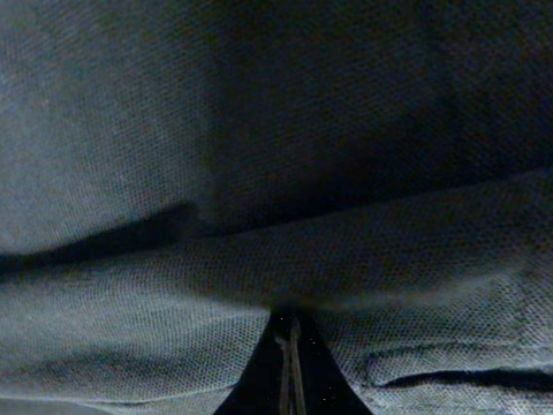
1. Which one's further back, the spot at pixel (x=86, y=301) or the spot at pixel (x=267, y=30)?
spot at pixel (x=86, y=301)
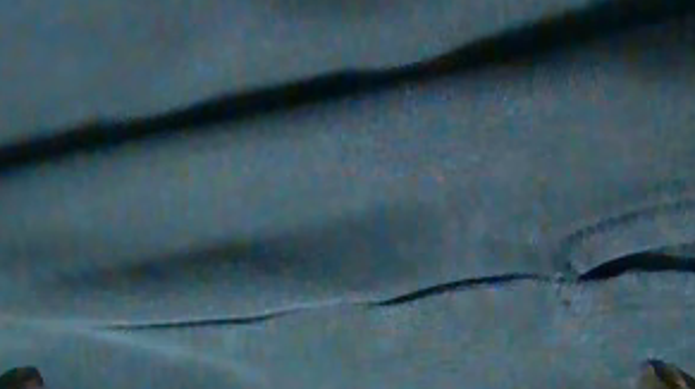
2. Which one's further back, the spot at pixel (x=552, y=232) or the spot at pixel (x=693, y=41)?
spot at pixel (x=552, y=232)
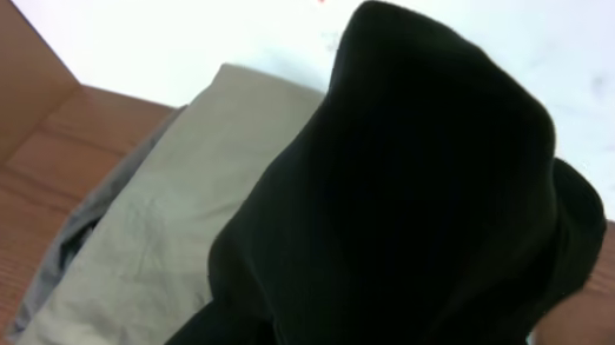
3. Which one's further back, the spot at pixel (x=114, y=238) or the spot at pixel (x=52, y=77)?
spot at pixel (x=52, y=77)
